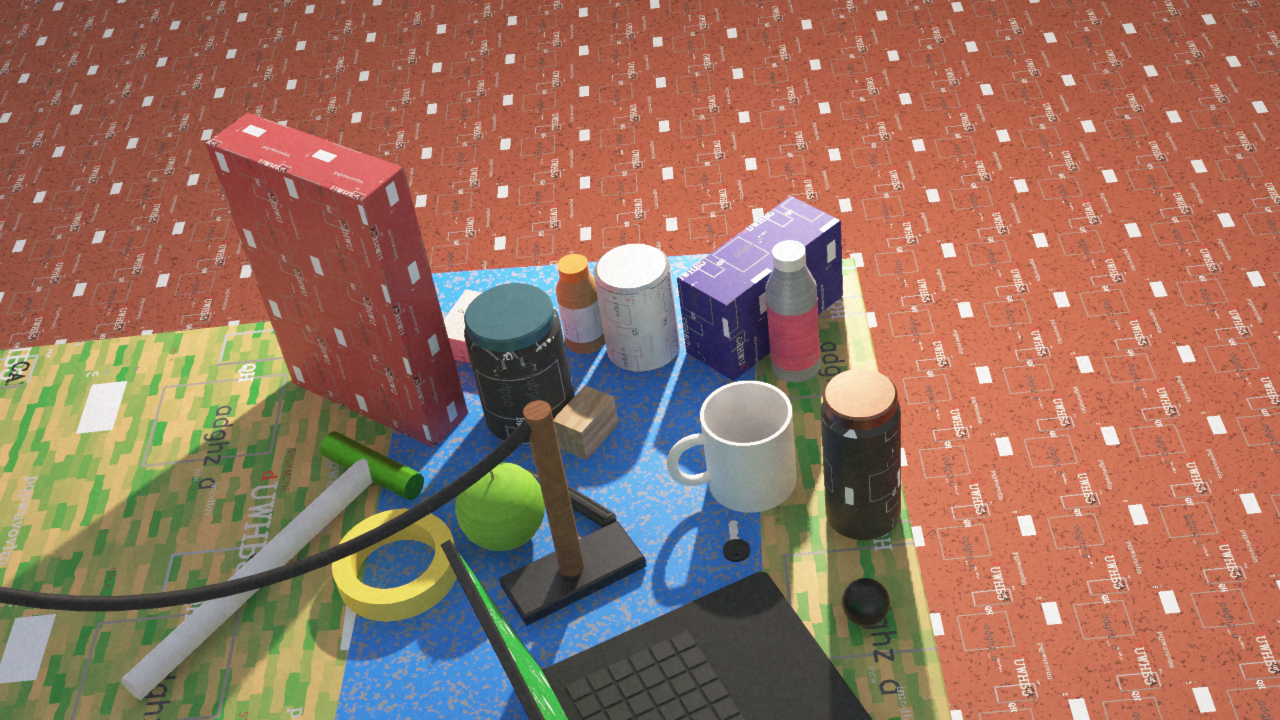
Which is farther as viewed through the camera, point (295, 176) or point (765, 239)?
point (765, 239)

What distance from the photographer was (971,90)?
3.088 meters

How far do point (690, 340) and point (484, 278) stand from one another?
0.270 meters

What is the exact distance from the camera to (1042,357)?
8.259 ft

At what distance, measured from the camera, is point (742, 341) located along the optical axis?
1.506 meters

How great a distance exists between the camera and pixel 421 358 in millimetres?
1444

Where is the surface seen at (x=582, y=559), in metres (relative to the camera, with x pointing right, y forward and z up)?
(-0.050, 1.350, -0.172)

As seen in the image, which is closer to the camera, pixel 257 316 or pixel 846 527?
pixel 846 527

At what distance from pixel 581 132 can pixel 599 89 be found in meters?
0.154

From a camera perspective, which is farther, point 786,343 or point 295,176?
point 786,343

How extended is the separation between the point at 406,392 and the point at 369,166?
0.234 metres

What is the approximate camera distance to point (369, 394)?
1.514 meters

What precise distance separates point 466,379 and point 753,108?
1.689 m

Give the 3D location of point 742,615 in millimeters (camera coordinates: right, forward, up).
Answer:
(85, 1303, -213)

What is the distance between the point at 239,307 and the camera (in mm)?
2848

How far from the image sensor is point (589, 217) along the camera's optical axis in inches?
115.20

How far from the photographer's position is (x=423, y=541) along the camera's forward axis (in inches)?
55.79
